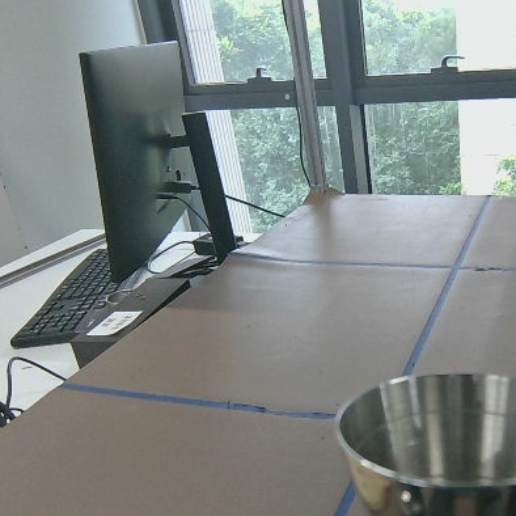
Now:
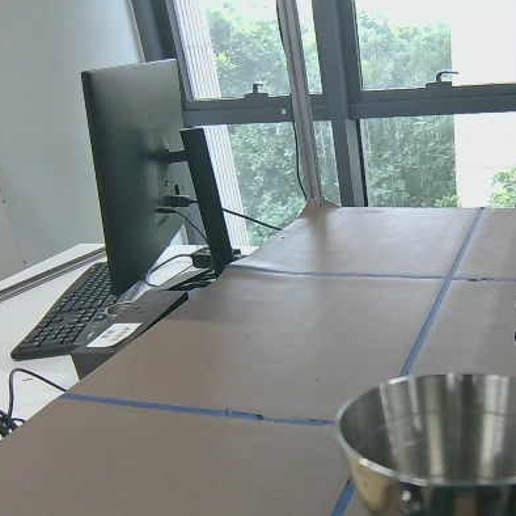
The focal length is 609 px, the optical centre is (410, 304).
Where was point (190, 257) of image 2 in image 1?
[192, 244]
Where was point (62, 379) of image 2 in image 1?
[61, 367]
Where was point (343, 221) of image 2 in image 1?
[348, 209]
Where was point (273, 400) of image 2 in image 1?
[275, 392]
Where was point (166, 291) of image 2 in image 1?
[168, 279]
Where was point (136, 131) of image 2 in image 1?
[137, 115]
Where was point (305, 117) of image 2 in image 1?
[309, 102]
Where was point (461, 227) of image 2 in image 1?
[468, 215]
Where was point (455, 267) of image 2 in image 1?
[461, 257]
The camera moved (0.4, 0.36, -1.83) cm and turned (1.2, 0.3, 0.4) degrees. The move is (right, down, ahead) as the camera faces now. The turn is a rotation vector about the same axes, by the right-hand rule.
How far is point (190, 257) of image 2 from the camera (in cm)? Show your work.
Match in image 1: (192, 244)
Lens distortion: small
With the camera's turn undone = (192, 244) rotated by (-1.2, -0.3, -0.4) degrees = (188, 258)
Parallax in x = 188 - 190 = -2 px, too small to triangulate
Depth: about 136.8 cm
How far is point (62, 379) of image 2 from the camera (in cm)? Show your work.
Match in image 1: (61, 367)
Lens distortion: small
With the camera's turn undone = (61, 367) rotated by (-1.2, -0.3, -0.4) degrees = (56, 383)
Parallax in x = 56 - 62 = -6 px, too small to triangulate
Depth: about 96.6 cm
